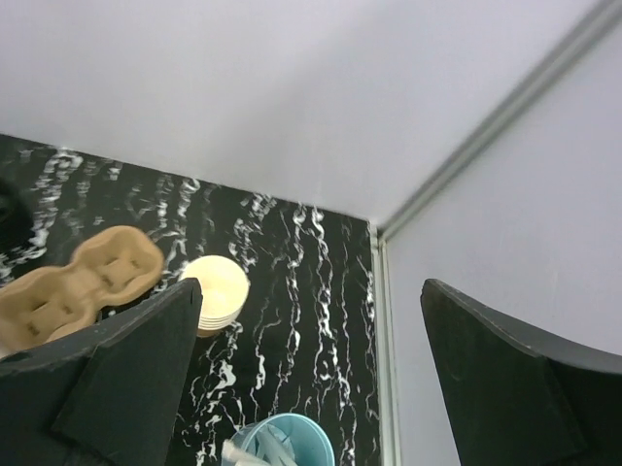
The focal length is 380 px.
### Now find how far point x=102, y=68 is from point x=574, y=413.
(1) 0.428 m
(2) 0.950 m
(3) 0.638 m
3

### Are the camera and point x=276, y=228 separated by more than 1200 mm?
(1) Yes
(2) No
2

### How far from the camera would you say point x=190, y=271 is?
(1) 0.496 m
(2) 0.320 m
1

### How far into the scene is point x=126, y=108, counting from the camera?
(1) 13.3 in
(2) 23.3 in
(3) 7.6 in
2

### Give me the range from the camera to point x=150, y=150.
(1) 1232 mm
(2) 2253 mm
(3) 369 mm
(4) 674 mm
4

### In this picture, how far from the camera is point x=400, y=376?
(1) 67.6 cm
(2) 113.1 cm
1

